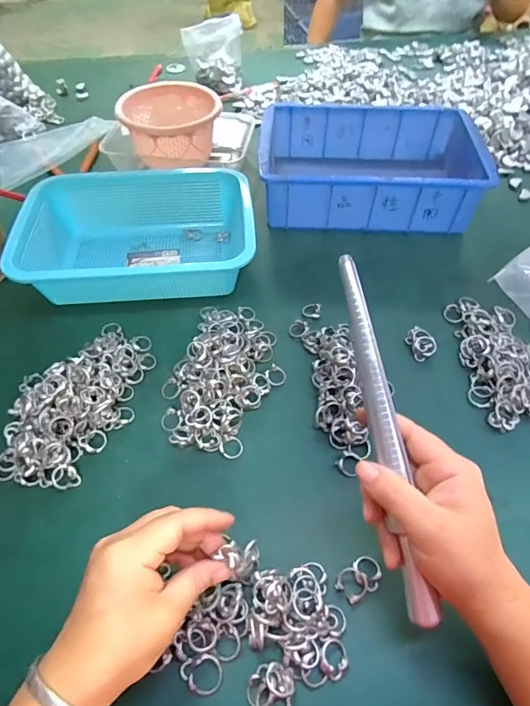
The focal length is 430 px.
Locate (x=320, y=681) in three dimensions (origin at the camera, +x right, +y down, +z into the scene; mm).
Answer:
(38, 225, 295)

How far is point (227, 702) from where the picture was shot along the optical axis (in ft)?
0.952

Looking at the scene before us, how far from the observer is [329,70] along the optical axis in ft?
2.899

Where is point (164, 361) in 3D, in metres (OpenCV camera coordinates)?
(-0.108, 0.009, 0.464)

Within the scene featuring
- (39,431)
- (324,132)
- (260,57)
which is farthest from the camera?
(260,57)

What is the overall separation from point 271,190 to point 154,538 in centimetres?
45.1

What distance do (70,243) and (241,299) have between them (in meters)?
0.243

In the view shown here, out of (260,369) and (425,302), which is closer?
(260,369)

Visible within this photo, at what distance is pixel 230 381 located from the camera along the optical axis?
0.423m

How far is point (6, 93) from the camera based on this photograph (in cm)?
75.6

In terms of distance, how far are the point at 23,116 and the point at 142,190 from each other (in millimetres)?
357

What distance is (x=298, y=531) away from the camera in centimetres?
35.9

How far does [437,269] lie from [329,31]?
1.028m

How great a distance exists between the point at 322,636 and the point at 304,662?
0.021 m

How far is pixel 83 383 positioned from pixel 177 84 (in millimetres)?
497

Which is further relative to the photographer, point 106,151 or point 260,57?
point 260,57

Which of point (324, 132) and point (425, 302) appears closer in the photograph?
point (425, 302)

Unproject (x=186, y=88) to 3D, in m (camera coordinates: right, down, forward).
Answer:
(-0.121, -0.407, 0.662)

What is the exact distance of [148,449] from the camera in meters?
0.404

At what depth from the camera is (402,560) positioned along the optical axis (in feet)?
0.918

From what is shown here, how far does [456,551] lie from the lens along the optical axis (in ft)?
0.796

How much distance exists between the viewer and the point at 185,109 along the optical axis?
0.692 metres

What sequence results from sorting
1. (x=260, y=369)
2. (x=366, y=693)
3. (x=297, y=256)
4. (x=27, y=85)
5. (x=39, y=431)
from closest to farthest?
(x=366, y=693) → (x=39, y=431) → (x=260, y=369) → (x=297, y=256) → (x=27, y=85)
